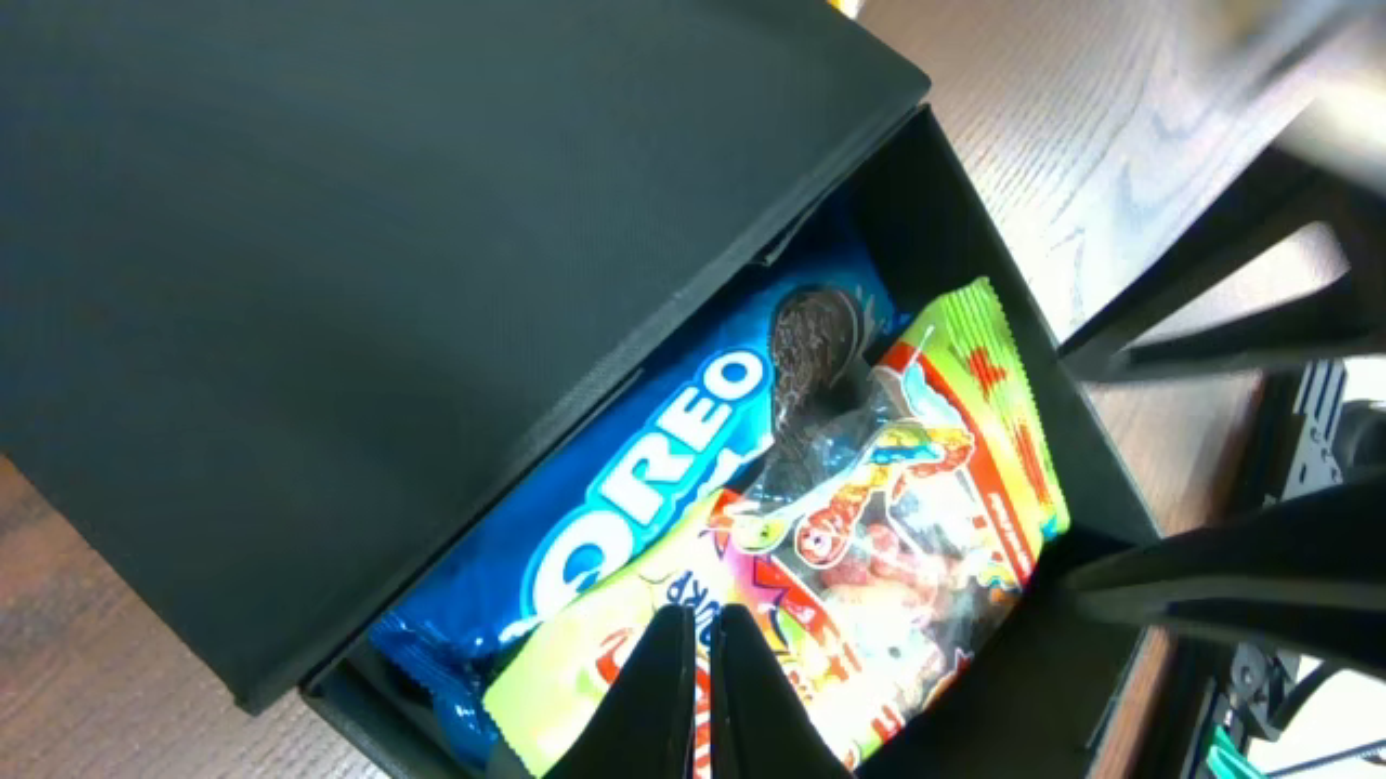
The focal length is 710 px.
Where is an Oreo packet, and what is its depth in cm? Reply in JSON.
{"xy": [724, 390], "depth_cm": 18.9}
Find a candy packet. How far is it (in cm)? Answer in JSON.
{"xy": [873, 548], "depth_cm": 21.2}
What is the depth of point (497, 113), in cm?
15.1
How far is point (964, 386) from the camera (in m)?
0.195
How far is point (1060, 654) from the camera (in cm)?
22.3
